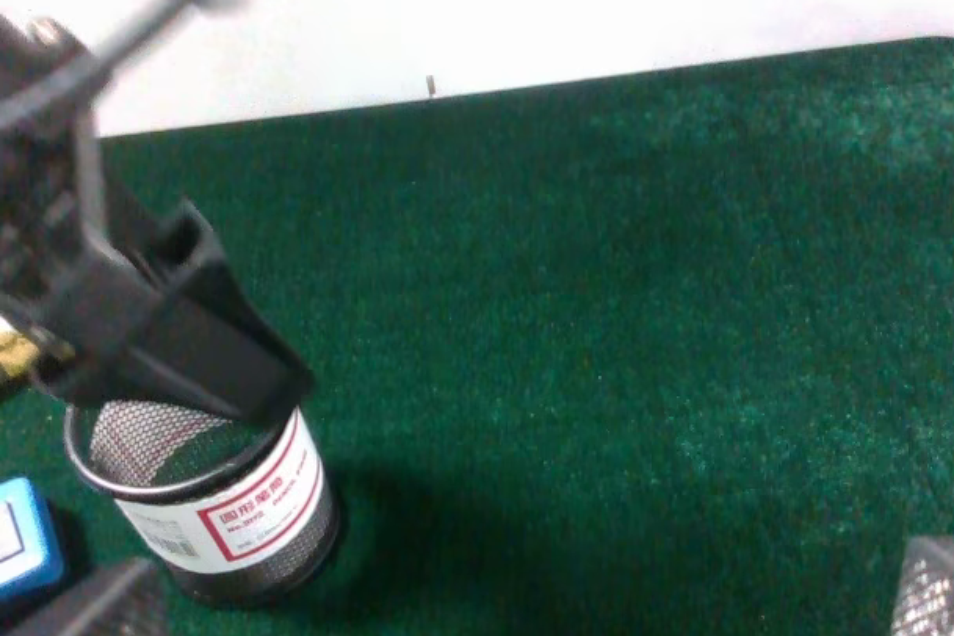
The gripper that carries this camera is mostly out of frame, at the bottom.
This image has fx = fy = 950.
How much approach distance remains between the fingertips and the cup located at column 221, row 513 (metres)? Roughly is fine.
0.21 m ahead.
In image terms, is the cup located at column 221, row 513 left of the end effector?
Yes
